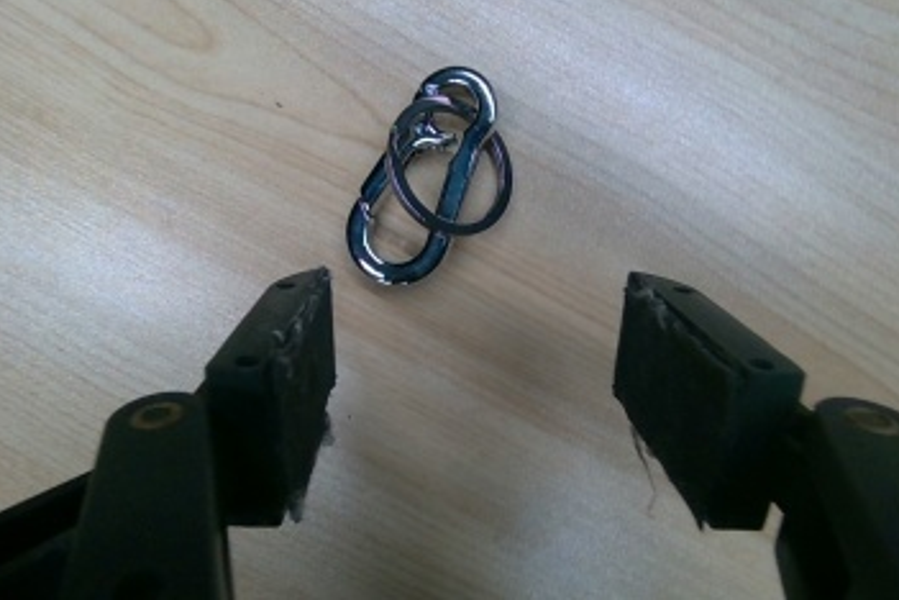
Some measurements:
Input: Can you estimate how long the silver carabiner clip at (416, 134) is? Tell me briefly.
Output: Measured end to end, the silver carabiner clip at (416, 134) is approximately 4.7cm.
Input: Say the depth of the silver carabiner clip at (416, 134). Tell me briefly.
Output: The distance between the lens and the silver carabiner clip at (416, 134) is 12.0cm.
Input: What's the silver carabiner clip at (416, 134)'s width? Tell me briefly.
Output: The real-world width of the silver carabiner clip at (416, 134) is close to 2.8cm.
